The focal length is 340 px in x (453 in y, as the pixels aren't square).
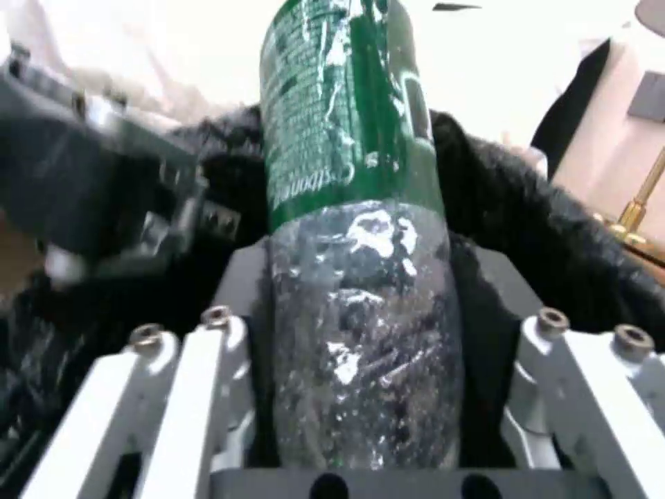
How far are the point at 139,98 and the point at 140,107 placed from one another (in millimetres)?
15

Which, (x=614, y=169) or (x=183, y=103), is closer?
(x=183, y=103)

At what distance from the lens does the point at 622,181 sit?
957 mm

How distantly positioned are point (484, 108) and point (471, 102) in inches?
1.09

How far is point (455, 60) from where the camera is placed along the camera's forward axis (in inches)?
28.69

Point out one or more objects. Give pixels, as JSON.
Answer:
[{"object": "clear plastic bottle", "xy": [357, 229]}]

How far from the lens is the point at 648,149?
92.1cm

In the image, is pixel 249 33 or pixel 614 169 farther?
pixel 614 169

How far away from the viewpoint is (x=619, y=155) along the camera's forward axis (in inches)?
38.18

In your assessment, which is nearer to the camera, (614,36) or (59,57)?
(59,57)

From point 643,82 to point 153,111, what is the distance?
1227 mm

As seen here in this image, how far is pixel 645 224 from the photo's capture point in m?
0.913

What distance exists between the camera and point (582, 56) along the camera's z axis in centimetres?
100.3

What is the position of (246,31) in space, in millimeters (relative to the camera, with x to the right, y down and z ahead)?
(-130, -247, 508)

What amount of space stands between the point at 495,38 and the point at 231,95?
0.855 metres

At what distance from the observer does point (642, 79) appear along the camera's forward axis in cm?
94.4

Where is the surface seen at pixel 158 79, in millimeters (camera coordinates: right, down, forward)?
(-241, -176, 462)

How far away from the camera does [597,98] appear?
1.027 m
